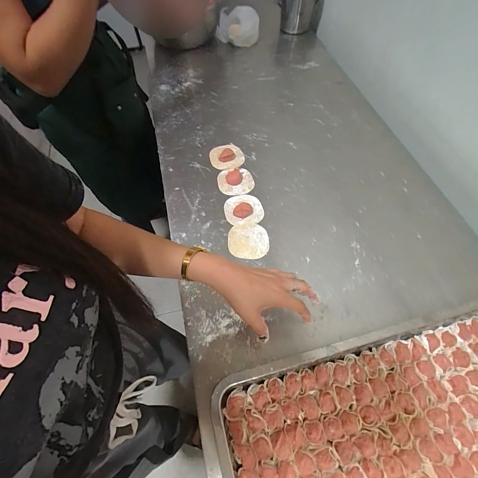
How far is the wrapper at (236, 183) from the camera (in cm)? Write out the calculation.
Edges: (217, 181), (254, 181)
Real span: about 8.5 cm
Span in pixels = 254 - 217 = 37 px
Focal length: about 270 px
Distance from the camera = focal length * real span / span in pixels = 270 * 8.5 / 37 = 62.0 cm
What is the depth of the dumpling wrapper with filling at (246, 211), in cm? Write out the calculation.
Edges: (223, 210), (263, 210)
Real span: about 8.6 cm
Span in pixels = 263 - 223 = 40 px
Distance from the camera = focal length * real span / span in pixels = 270 * 8.6 / 40 = 58.0 cm
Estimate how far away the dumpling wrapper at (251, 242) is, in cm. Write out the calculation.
Edges: (227, 242), (269, 242)
Real span: about 8.5 cm
Span in pixels = 269 - 227 = 42 px
Distance from the camera = focal length * real span / span in pixels = 270 * 8.5 / 42 = 54.6 cm
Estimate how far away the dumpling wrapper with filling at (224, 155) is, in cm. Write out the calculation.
Edges: (209, 157), (244, 157)
Real span: about 8.6 cm
Span in pixels = 244 - 209 = 35 px
Distance from the camera = focal length * real span / span in pixels = 270 * 8.6 / 35 = 66.3 cm
